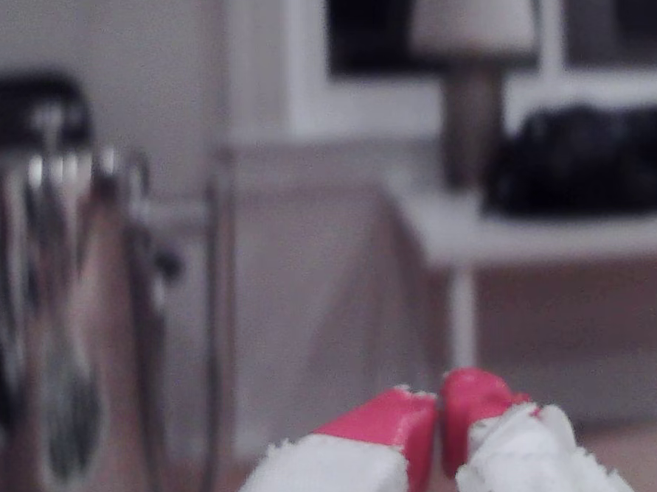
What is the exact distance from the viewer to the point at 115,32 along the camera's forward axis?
1339 millimetres

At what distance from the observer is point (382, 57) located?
1.392 m

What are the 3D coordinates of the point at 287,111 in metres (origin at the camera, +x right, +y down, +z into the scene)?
(-0.062, -0.202, 1.362)

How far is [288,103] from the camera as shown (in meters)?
1.360

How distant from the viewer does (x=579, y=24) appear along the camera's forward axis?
1.407 metres

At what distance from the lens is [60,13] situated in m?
1.329

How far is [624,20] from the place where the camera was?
1.407 metres

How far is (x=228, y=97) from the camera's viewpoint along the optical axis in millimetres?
1360

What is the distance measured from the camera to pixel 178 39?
1.345m

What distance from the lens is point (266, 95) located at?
1356mm
